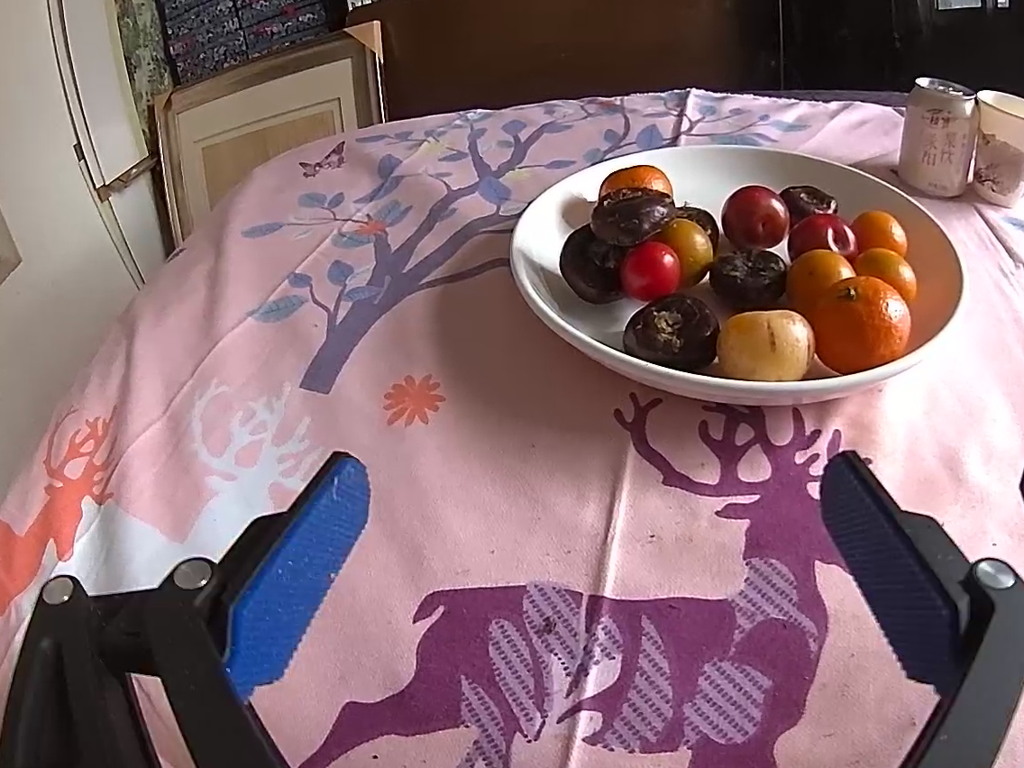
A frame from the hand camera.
Which direction on screen, down or up, brings the paper cup to the fruit at 759,347?
Down.
Horizontally in the photo, is the path from the paper cup to the purple deer to the right or to the left?
Left.
With respect to the purple deer, where is the white bowl at 703,176 in depth from the camera: farther or closer?
Farther.
relative to the white bowl at 703,176, is the paper cup left or right in the picture?
Right.
